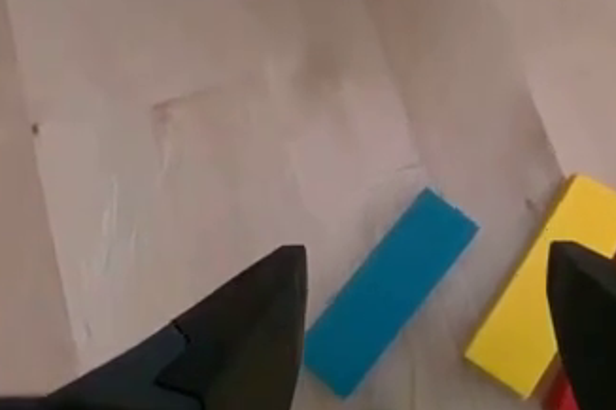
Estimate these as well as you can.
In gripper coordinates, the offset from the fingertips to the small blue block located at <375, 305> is 0.4 inches left, 2.3 inches down and 3.0 inches forward.
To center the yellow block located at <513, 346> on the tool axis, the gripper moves 1.4 inches right and 2.7 inches down.
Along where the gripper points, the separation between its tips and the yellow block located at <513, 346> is 2.6 inches.
